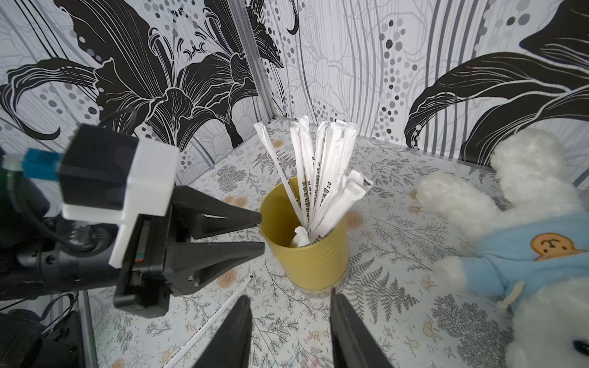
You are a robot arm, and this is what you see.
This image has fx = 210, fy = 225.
In this photo, does the surface at (x=322, y=254) lie less than 50 cm from the point the shot was taken from? (yes/no)
Yes
Need to know how much deeper the surface at (x=433, y=136) is than the surface at (x=291, y=249). [centimetres] Leave out the unit.
26.3
100 cm — is the surface at (x=201, y=110) closer than that to the camera? (yes/no)
Yes
depth from camera for the surface at (x=531, y=281)
[centimetres] Leave out the unit.
23.3
